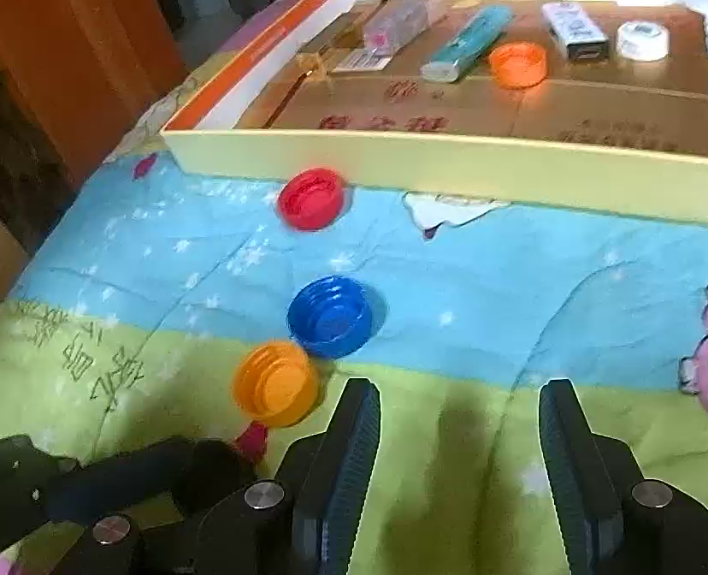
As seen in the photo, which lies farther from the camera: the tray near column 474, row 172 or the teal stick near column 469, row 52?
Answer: The teal stick
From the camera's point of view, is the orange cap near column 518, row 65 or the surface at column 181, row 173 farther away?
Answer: The surface at column 181, row 173
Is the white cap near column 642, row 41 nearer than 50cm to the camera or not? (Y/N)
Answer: Y
